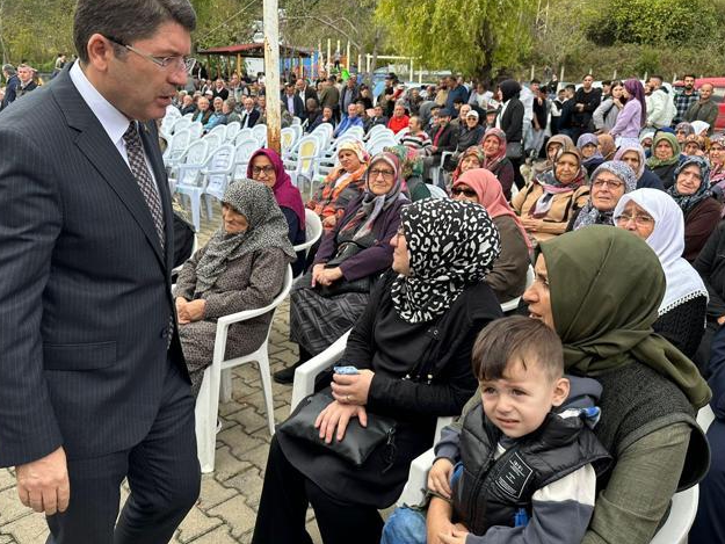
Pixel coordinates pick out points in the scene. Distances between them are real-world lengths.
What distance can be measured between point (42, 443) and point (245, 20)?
98.8 ft

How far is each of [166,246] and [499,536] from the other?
1.08m

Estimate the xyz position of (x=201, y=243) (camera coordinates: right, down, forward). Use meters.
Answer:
(-1.77, -0.32, 6.72)

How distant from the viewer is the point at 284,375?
12.0ft

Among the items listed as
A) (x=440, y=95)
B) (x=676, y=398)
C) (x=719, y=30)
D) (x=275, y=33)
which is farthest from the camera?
(x=719, y=30)

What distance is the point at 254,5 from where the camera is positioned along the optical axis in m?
29.7

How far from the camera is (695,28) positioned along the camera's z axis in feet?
90.9

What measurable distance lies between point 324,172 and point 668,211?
19.1 ft

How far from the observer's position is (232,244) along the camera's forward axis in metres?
2.96

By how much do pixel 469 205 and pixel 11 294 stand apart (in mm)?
1427

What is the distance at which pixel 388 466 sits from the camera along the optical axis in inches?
79.0

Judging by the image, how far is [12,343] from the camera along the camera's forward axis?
1223 mm

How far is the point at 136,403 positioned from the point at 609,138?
593 cm

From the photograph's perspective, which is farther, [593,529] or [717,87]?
[717,87]

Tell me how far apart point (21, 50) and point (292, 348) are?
31.7 meters

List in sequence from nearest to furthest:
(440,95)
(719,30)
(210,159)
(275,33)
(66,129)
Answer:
(66,129) → (275,33) → (210,159) → (440,95) → (719,30)

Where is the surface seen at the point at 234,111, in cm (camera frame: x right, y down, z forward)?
(-261, -327, 1245)

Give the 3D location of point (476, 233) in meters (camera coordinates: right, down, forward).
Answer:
(0.37, -0.13, 2.04)

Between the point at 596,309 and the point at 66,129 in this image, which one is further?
the point at 596,309

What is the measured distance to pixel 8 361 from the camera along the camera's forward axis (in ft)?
4.04

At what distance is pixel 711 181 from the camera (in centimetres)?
595

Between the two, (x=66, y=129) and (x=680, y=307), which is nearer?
(x=66, y=129)

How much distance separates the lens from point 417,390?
6.60 ft
